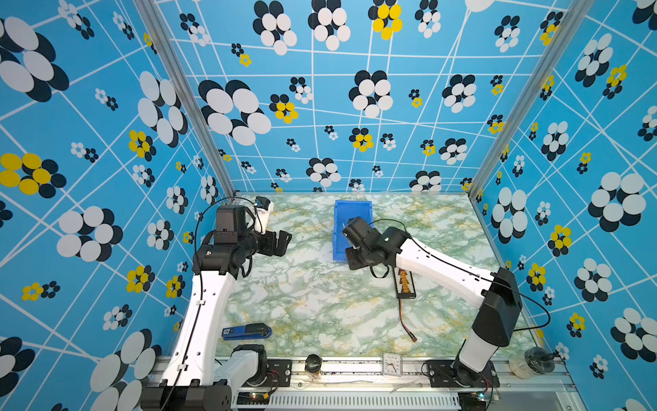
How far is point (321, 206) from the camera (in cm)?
117.9
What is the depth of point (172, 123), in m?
0.830
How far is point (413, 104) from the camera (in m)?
0.932
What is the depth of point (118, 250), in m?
0.637
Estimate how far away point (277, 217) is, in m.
1.132
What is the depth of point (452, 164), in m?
1.126
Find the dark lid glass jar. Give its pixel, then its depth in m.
(313, 362), 0.678 m
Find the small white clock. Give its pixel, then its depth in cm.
(392, 363), 75.5 cm
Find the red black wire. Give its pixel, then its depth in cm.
(411, 335), 81.6 cm
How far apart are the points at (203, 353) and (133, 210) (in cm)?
50.7
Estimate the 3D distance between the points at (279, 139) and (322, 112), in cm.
21.7
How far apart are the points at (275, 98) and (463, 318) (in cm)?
101.1
